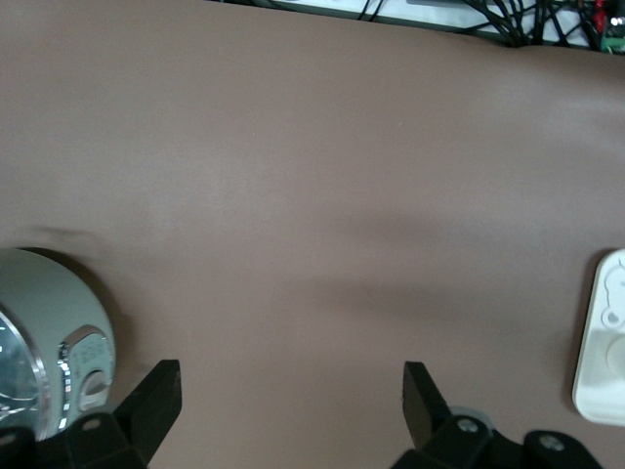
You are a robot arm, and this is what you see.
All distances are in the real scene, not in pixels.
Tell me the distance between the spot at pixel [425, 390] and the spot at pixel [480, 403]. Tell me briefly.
Estimated: 43.0 cm.
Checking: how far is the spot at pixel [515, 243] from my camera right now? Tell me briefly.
Roughly 47.0 cm.
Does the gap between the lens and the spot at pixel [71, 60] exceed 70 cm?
No
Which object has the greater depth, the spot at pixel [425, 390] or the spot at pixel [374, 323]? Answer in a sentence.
The farther one is the spot at pixel [374, 323].
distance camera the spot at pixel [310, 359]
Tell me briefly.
Depth: 47.6 cm.
